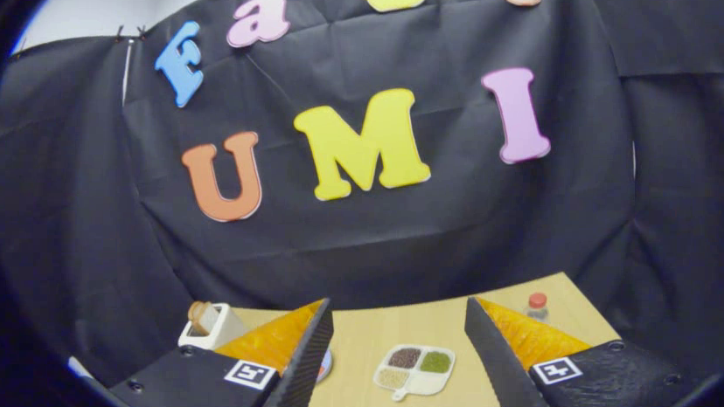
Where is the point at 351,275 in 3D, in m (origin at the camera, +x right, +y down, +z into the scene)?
(-0.040, 0.261, 0.865)

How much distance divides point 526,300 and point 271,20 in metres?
1.220

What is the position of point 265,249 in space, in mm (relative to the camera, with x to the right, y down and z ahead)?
(-322, 176, 883)

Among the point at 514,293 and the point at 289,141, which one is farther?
the point at 289,141

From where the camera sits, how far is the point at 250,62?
738mm

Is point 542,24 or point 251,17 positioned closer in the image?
point 542,24

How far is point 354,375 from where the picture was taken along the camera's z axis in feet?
1.712

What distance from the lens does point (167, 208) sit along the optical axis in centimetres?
90.2

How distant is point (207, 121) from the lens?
81.0 centimetres

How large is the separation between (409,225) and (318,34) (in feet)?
2.321

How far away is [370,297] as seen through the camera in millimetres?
881

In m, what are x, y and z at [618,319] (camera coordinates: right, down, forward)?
(1.026, 0.612, 0.692)

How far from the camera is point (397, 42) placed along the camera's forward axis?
0.656 meters

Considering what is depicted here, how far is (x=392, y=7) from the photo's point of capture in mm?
628

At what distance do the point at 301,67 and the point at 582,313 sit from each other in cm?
107.0

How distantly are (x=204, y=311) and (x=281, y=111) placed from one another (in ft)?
2.165

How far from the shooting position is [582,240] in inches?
28.47

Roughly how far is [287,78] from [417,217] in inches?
23.82

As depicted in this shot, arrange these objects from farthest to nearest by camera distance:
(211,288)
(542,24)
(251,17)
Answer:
(211,288), (251,17), (542,24)

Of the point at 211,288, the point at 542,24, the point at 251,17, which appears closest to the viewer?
the point at 542,24

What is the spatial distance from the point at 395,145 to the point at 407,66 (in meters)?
0.257

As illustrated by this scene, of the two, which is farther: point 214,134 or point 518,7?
point 214,134

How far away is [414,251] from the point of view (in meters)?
0.814
